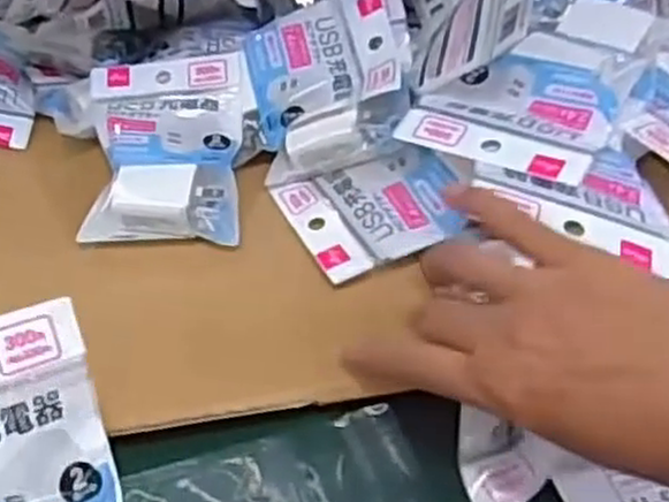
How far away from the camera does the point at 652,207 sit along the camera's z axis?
0.46 metres

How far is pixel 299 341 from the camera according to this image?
434mm

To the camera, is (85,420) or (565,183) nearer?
(85,420)

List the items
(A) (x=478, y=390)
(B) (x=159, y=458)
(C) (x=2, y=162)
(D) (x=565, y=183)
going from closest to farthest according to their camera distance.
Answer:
(A) (x=478, y=390) → (B) (x=159, y=458) → (D) (x=565, y=183) → (C) (x=2, y=162)

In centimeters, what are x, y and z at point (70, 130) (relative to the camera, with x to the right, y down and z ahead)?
(-16.9, -7.7, 52.4)

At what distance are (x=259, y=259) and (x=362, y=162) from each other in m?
0.09

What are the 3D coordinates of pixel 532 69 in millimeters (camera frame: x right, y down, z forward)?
(107, -102, 501)

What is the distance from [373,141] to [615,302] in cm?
19.8

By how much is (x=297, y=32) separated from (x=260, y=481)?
0.28 m

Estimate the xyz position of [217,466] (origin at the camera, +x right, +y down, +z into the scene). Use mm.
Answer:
(-57, 103, 404)

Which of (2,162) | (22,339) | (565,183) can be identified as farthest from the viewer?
(2,162)

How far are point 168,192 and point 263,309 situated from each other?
0.09 m

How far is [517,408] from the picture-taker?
34.2 centimetres

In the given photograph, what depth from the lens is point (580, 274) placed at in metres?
0.35

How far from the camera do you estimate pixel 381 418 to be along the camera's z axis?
427mm

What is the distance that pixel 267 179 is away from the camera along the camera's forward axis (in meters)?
0.51

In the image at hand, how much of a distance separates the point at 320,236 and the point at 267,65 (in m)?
0.12

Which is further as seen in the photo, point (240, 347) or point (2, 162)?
point (2, 162)

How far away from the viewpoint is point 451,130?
471 millimetres

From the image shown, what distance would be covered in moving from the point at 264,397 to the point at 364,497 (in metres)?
0.06

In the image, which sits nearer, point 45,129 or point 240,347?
point 240,347

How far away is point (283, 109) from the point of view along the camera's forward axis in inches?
20.37

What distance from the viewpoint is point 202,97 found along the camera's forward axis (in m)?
0.52
